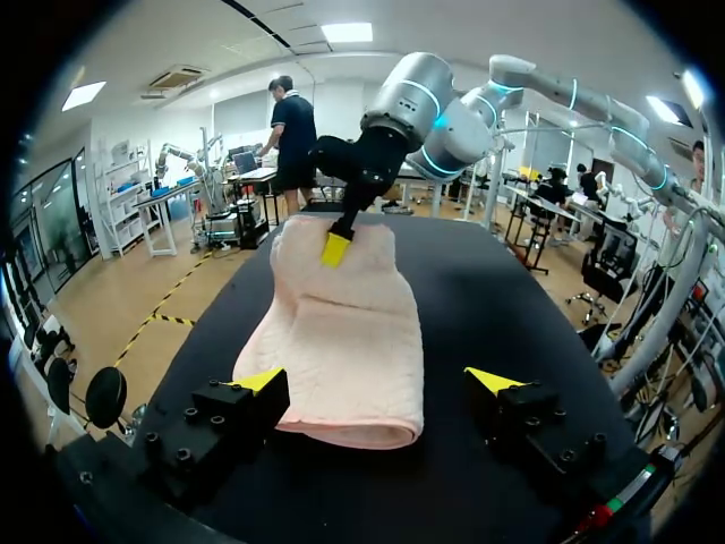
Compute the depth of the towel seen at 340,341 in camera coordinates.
~26.9 cm
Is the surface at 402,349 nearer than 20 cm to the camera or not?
no
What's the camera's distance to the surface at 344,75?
~287.3 cm
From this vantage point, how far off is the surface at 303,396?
~20.2 cm
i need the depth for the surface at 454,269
~49.9 cm
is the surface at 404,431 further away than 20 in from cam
no
